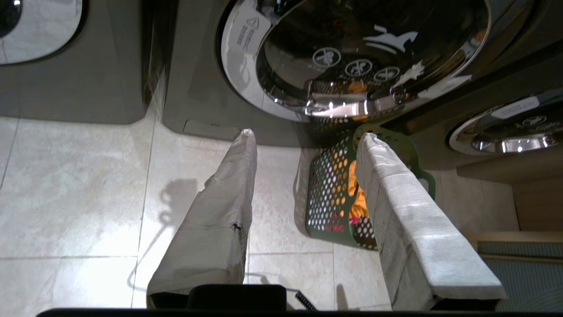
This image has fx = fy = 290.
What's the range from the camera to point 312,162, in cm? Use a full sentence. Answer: The estimated depth of point 312,162 from the camera is 106 cm.
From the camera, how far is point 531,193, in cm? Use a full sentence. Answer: Relative to the camera, point 531,193 sits at a depth of 147 cm.
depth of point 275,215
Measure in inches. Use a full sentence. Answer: The z-distance from the camera to point 275,215 is 40 in.
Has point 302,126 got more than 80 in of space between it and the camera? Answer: No.
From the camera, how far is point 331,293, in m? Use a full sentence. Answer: In this image, the depth of point 331,293 is roughly 1.03 m.
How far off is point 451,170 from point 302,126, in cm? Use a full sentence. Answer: The straight-line distance between point 302,126 and point 451,170 is 101 cm.
